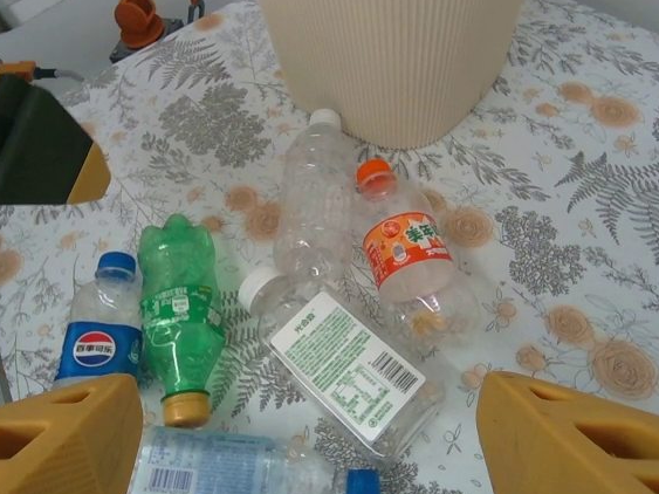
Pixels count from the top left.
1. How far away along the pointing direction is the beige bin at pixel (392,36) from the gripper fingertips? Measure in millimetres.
300 mm
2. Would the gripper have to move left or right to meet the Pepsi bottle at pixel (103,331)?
left
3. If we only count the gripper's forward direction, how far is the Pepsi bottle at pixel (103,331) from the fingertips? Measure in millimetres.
194 mm
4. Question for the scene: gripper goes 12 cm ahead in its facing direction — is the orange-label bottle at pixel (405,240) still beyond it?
yes
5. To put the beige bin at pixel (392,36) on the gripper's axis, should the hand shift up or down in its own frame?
up
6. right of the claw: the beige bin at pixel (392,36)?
yes
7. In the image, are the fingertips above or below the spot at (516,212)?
below
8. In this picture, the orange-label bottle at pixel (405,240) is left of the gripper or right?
right
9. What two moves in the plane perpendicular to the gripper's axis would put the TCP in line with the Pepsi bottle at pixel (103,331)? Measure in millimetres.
147 mm to the left, 141 mm down
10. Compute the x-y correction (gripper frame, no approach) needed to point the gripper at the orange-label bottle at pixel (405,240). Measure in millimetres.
68 mm to the right, 78 mm down
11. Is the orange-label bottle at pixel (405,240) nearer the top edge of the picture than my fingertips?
yes
